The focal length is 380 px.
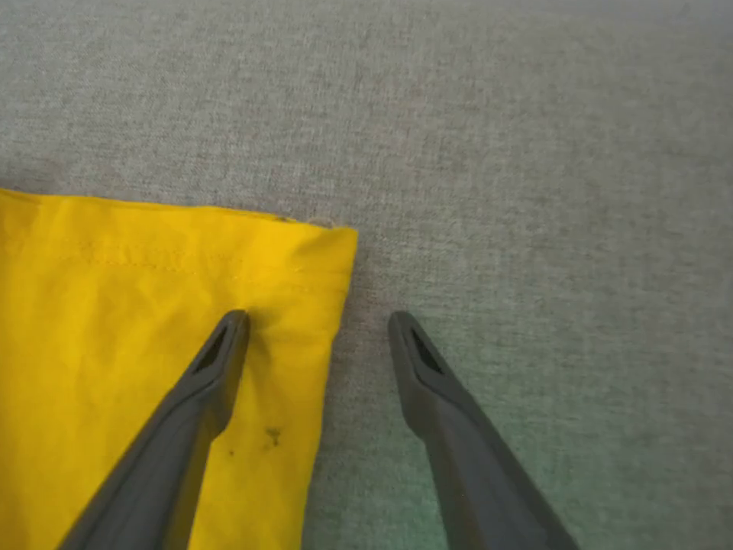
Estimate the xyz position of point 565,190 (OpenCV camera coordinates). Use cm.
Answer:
(6.1, -2.6, 12.4)

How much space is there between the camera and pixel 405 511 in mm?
96

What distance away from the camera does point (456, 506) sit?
0.066 metres

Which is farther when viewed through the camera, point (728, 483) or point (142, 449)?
point (728, 483)

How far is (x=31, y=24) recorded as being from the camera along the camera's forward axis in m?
0.128

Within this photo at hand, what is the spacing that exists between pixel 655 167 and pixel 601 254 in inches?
1.52

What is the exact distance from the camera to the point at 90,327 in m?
0.097

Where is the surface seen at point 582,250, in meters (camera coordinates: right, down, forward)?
(0.063, -0.007, 0.119)

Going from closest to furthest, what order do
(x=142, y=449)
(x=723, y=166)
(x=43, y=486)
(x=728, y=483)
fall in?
1. (x=142, y=449)
2. (x=43, y=486)
3. (x=728, y=483)
4. (x=723, y=166)

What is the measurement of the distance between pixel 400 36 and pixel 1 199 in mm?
146

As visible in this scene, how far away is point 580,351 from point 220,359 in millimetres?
96

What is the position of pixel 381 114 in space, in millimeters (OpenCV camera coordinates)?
(5, -53, 126)

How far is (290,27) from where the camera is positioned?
0.134 meters

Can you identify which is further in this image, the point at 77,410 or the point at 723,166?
the point at 723,166

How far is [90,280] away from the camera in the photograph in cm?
10.2

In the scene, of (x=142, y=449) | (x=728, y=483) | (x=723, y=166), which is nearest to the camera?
(x=142, y=449)

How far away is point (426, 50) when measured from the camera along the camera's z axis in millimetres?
135

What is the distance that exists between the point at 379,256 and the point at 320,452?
5.6 cm

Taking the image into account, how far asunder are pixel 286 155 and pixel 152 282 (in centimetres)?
5.7

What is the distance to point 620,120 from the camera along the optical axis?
0.134m

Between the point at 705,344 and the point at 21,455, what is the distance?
0.624 ft

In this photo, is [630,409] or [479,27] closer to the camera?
[630,409]

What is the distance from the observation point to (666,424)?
108 mm
